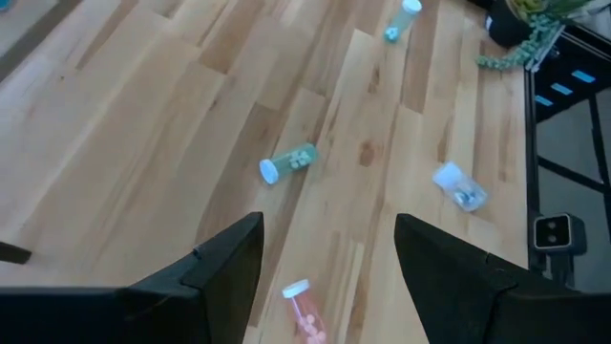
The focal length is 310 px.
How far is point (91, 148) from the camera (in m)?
0.30
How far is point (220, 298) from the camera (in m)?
0.07
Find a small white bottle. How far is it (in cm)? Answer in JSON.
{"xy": [463, 190], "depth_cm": 39.3}
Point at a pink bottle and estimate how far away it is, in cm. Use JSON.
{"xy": [296, 292], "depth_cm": 28.8}
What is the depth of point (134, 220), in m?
0.29
